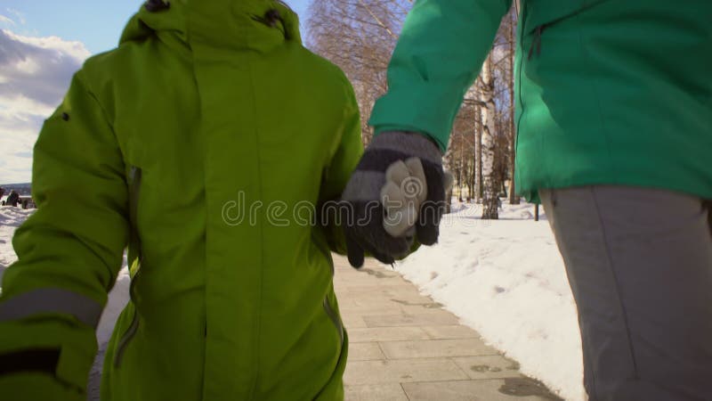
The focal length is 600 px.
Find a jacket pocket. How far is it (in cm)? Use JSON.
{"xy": [132, 258], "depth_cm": 82.5}
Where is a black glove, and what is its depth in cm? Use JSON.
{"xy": [374, 195], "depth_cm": 65.6}
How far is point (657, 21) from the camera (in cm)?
67.3
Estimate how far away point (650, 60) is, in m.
0.67
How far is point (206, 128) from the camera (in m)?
0.78
